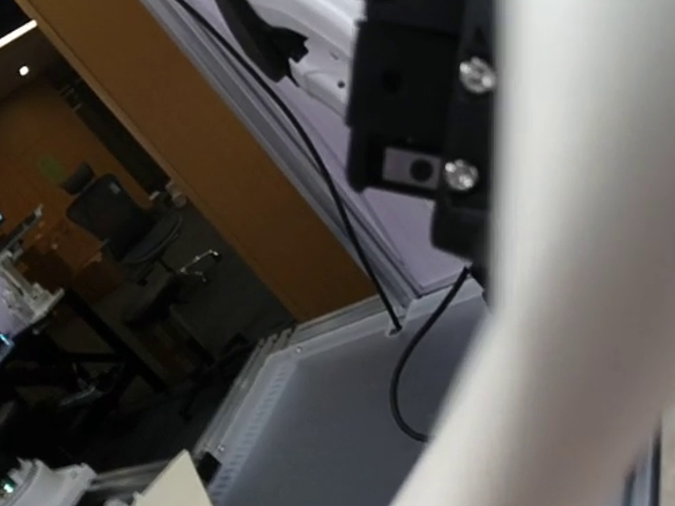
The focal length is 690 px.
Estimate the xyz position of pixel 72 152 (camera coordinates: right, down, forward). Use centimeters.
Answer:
(-209.8, -80.4, 522.1)

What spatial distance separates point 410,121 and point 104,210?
4934 mm

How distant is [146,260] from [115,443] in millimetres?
1508

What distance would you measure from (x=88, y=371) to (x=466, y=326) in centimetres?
334.2

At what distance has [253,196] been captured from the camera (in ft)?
5.211

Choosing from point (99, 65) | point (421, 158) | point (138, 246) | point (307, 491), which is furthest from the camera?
point (138, 246)

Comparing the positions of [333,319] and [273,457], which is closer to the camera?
[273,457]

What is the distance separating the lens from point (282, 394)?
0.837m

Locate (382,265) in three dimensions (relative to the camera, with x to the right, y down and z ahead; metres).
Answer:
(0.052, 0.015, 0.796)

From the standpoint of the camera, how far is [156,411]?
3384 mm

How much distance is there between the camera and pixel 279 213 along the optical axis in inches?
62.93

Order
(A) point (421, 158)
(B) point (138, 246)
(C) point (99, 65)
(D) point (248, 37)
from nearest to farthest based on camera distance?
(A) point (421, 158), (D) point (248, 37), (C) point (99, 65), (B) point (138, 246)

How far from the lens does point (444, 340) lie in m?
0.697

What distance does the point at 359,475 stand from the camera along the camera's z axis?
60.7cm

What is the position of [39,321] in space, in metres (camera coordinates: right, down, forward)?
(-1.333, 0.305, 2.927)

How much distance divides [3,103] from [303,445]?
5.194 m

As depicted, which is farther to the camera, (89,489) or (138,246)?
(138,246)

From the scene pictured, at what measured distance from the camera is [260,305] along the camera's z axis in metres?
3.621

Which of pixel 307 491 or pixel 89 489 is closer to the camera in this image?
pixel 307 491

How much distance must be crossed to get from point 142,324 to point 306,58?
2.761 m

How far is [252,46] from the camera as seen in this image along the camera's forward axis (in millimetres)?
478

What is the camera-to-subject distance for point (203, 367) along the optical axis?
10.882ft

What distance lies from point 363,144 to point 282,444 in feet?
2.038
